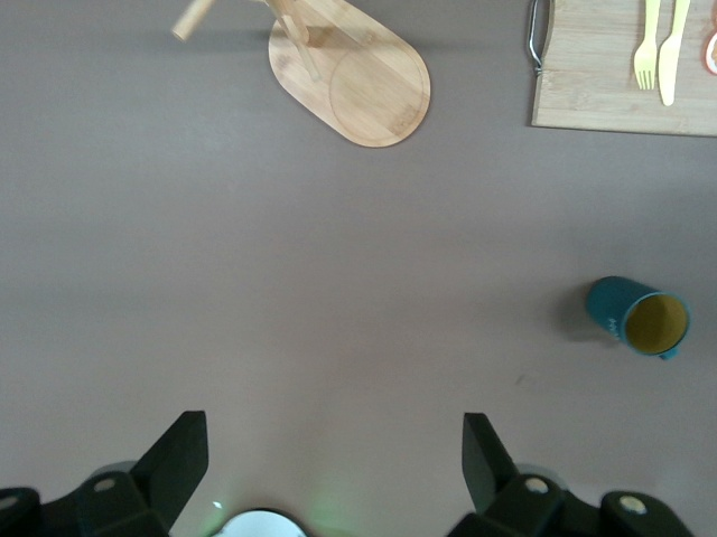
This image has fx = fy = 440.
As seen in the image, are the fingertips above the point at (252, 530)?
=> yes
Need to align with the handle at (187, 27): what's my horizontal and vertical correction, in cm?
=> 11.6 to the left, 22.6 up
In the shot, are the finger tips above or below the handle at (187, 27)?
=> below
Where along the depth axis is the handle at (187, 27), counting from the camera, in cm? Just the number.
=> 31.0
